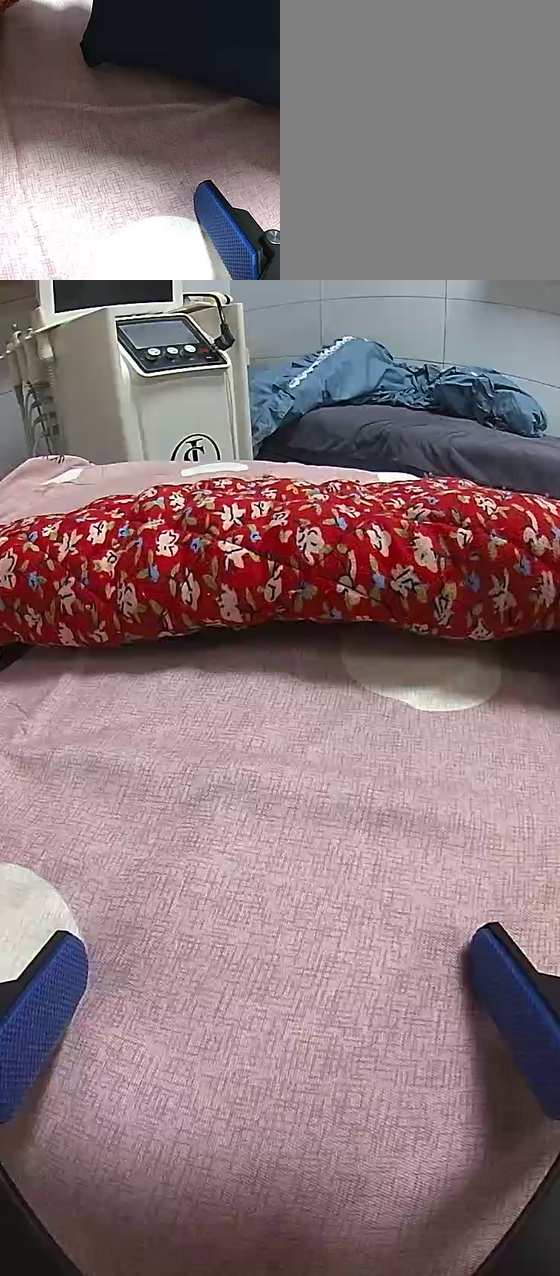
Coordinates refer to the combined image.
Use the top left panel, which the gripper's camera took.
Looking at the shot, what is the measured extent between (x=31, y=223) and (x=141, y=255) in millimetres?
51

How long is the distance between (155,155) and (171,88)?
0.146ft

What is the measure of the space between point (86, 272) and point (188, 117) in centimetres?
9.7

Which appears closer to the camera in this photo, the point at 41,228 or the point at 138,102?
the point at 41,228

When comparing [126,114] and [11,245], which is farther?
[126,114]

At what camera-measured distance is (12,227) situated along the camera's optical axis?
100 millimetres

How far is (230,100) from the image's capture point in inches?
6.07

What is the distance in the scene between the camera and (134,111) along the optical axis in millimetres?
141

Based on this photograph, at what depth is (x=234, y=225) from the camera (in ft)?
0.28

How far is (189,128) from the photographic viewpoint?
0.465 ft

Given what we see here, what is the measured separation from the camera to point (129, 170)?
125mm

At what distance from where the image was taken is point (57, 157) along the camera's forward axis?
0.397 ft

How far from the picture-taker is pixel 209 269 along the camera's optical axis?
0.343 feet

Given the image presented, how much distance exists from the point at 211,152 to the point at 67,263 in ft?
0.30

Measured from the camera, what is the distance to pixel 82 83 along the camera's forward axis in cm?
14.4

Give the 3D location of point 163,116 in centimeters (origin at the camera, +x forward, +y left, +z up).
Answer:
(14.3, -1.3, 1.3)

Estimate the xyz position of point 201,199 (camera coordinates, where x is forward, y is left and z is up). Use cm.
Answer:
(11.5, -2.9, -2.7)

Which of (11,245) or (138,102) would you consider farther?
(138,102)

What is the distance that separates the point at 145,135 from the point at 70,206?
53 millimetres

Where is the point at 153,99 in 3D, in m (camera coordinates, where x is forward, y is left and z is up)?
(0.146, -0.008, 0.023)

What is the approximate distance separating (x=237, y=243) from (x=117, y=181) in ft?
0.21
